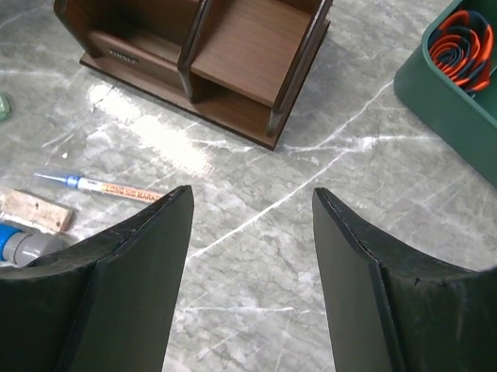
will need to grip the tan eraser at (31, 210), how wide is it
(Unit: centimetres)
2.5 centimetres wide.
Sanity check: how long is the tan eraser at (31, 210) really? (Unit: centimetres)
around 5.8 centimetres
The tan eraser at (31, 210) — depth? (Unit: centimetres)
About 31.3 centimetres.
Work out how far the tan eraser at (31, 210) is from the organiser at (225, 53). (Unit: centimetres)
Close to 21.3 centimetres.
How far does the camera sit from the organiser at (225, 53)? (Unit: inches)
Roughly 10.9 inches from the viewpoint.
